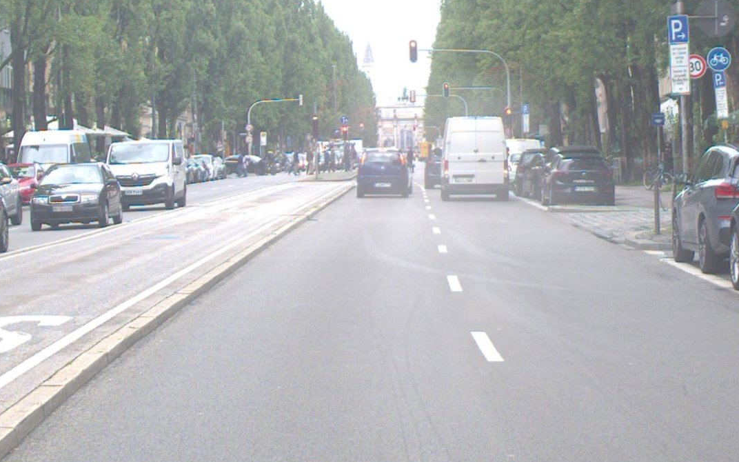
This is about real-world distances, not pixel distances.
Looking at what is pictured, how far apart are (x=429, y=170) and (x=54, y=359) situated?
5974cm

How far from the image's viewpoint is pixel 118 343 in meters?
17.5

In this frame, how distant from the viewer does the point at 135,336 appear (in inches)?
714

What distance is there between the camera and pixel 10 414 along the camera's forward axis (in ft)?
41.9

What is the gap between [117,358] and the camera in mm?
16263

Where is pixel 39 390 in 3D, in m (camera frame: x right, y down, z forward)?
(-1.98, 0.95, 14.13)

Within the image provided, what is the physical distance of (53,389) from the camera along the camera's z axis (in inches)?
559

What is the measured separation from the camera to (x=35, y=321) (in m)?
19.9

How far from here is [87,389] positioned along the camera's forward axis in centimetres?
1458

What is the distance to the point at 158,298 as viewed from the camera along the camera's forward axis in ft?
74.6

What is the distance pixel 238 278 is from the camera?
90.1 ft

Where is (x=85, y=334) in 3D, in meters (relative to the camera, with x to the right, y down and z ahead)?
(-2.18, 0.79, 18.05)

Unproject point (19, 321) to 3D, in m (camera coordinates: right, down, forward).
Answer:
(-2.94, 0.75, 19.74)
